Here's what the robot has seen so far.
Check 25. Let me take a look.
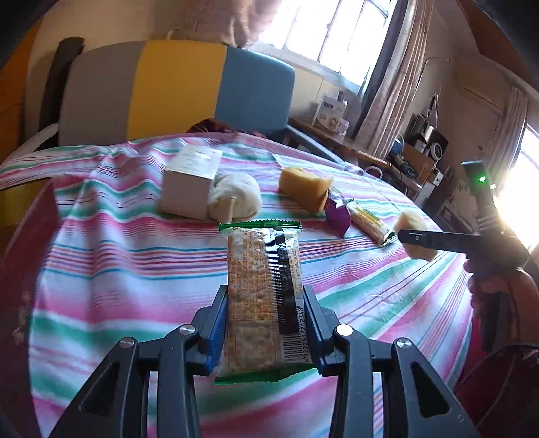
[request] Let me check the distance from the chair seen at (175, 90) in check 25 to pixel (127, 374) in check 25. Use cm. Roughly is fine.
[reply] 92
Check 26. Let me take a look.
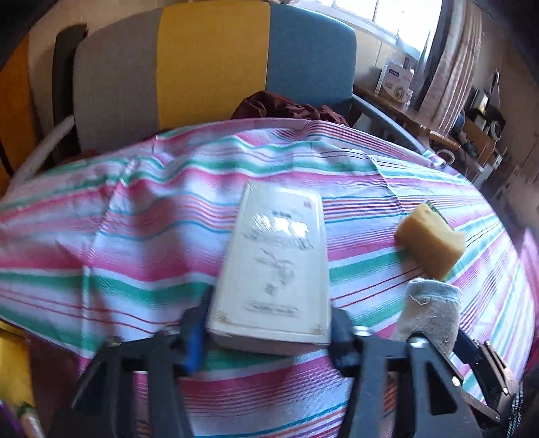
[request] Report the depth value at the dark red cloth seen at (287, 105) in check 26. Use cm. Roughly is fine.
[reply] 42
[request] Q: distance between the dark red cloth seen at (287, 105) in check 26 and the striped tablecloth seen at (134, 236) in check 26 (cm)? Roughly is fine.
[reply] 44
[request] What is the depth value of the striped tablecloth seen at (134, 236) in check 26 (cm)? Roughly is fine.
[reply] 15
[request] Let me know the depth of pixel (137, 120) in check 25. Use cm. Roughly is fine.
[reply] 63
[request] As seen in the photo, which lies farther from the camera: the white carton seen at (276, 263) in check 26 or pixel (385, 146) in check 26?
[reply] pixel (385, 146) in check 26
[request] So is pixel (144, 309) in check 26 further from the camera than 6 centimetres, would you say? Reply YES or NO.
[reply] YES
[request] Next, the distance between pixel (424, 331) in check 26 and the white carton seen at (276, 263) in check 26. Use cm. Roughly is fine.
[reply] 11
